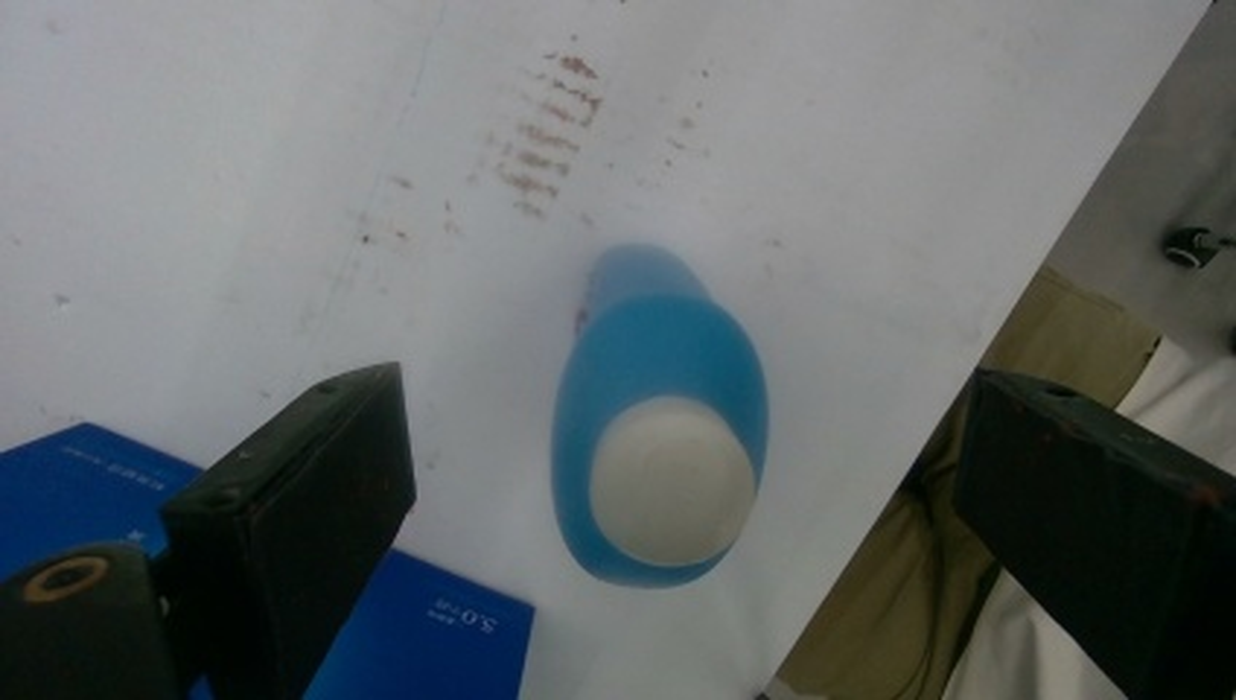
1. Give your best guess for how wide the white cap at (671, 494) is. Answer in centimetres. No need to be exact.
3
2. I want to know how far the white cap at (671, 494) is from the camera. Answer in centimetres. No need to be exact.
12
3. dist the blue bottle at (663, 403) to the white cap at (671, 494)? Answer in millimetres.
20
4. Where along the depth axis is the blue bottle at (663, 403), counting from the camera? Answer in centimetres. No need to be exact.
13
